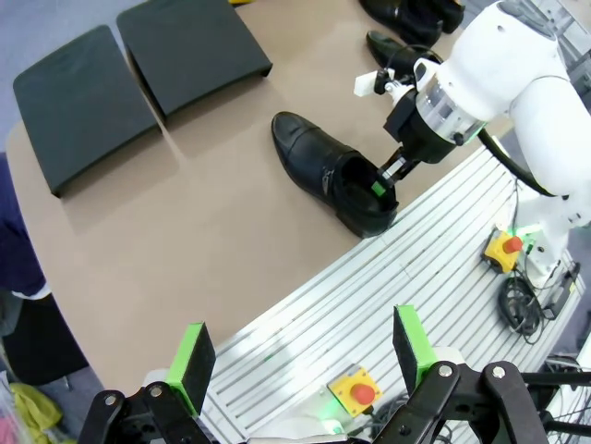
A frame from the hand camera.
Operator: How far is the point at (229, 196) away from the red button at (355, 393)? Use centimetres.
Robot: 41.1 cm
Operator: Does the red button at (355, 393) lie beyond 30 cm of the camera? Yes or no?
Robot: yes
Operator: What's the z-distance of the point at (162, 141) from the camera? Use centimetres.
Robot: 55.1 cm
